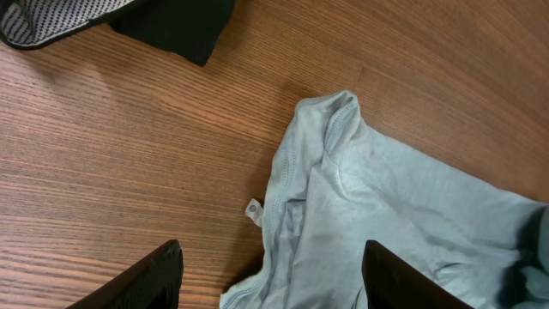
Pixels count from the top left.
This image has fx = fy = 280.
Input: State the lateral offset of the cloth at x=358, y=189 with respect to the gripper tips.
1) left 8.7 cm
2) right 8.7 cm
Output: 2
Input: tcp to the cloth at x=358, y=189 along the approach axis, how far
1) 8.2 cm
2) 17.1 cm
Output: 2
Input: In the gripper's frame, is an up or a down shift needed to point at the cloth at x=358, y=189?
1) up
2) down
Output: 2
